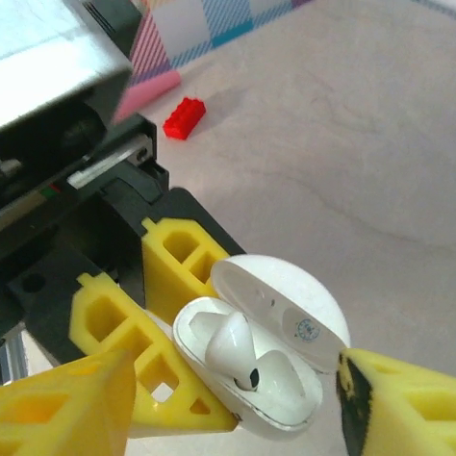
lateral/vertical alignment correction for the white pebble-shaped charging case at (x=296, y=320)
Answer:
Right: 0.017 m, up: 0.003 m.
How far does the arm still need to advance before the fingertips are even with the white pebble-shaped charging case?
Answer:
Approx. 0.015 m.
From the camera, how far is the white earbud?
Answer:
Approx. 0.099 m.
